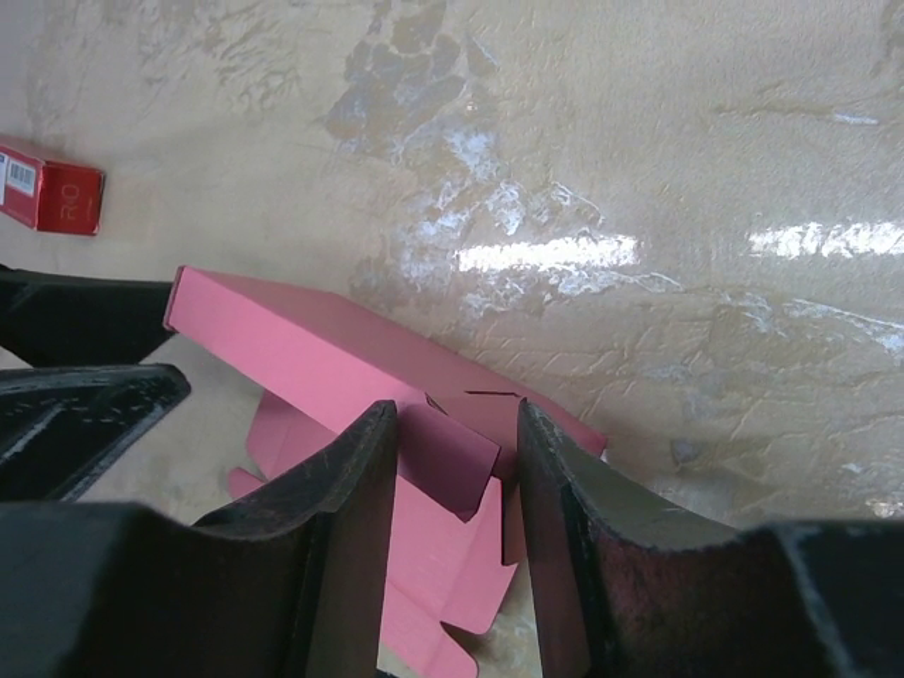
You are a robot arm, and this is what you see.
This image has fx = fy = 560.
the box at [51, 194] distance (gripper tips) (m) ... 0.386
